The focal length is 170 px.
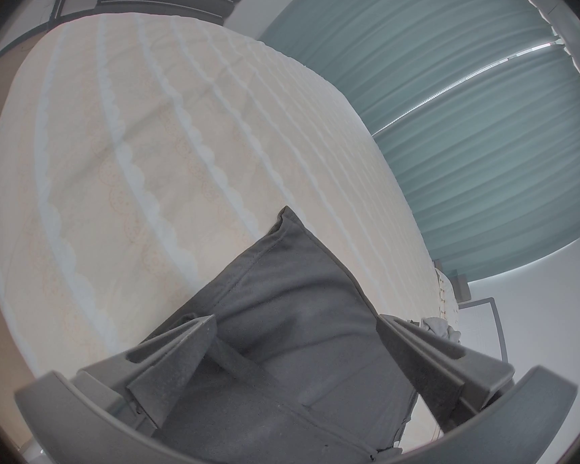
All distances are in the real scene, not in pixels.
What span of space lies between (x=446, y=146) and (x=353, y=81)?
0.93 metres

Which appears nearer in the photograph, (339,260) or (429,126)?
(339,260)

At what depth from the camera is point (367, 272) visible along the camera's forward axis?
0.31m

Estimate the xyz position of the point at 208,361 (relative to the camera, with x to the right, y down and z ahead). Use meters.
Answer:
(-0.062, 0.096, 0.105)

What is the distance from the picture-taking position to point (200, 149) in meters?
0.17

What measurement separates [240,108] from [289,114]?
0.422ft

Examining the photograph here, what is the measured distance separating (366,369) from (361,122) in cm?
117.5

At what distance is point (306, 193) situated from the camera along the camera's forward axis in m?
0.26

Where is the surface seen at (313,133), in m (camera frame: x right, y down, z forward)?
(0.051, -0.221, 0.359)

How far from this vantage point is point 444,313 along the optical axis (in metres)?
0.84

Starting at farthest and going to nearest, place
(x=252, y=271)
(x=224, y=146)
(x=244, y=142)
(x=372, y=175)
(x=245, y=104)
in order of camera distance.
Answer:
1. (x=372, y=175)
2. (x=245, y=104)
3. (x=244, y=142)
4. (x=224, y=146)
5. (x=252, y=271)

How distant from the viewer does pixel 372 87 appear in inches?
42.93

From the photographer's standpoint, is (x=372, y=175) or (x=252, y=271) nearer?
(x=252, y=271)

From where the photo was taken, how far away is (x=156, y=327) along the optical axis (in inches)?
3.74

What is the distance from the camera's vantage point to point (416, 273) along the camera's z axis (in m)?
0.61

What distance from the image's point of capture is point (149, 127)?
0.13 meters

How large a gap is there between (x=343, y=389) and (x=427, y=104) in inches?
66.79

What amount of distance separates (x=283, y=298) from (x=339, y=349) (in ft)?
0.36

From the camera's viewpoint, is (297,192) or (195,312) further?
(297,192)

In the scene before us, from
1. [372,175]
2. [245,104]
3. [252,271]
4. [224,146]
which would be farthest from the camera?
[372,175]

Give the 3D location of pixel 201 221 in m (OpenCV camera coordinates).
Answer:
(-0.078, -0.009, 0.145)

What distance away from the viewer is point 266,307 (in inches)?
6.06

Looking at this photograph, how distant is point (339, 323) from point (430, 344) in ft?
0.56
